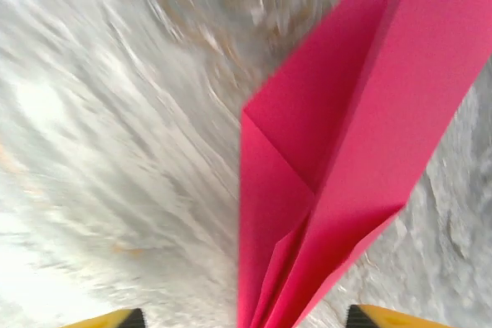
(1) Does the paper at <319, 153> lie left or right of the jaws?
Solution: Right.
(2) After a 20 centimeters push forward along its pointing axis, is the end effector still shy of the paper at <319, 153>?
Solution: Nope.
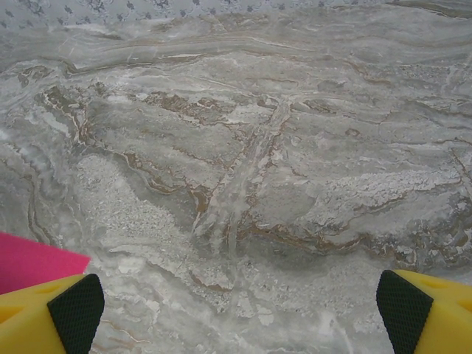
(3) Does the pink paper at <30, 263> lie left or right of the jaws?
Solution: Left.
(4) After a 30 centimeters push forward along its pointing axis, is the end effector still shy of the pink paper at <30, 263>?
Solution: Nope.
